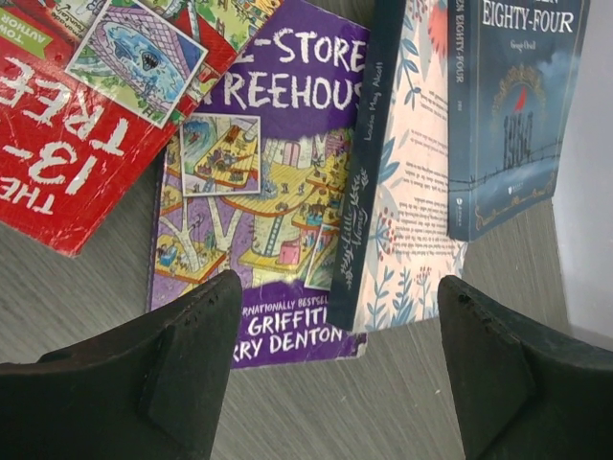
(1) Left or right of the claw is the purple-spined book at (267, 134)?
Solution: left
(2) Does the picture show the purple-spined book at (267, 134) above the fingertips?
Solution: yes
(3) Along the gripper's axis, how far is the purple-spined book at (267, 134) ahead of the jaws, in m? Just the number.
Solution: 0.091
